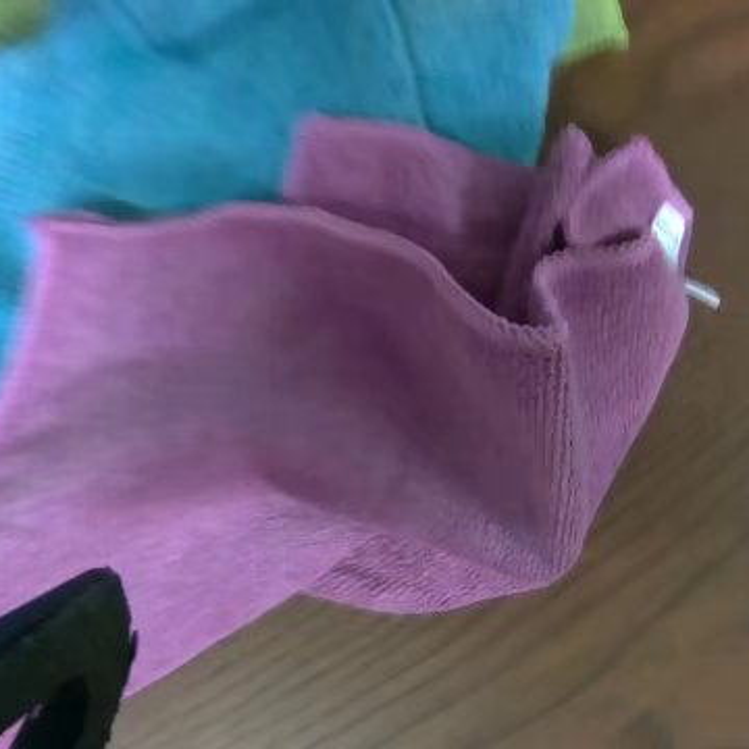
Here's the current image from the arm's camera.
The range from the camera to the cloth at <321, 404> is 18.3 centimetres.
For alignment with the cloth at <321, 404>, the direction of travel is left.
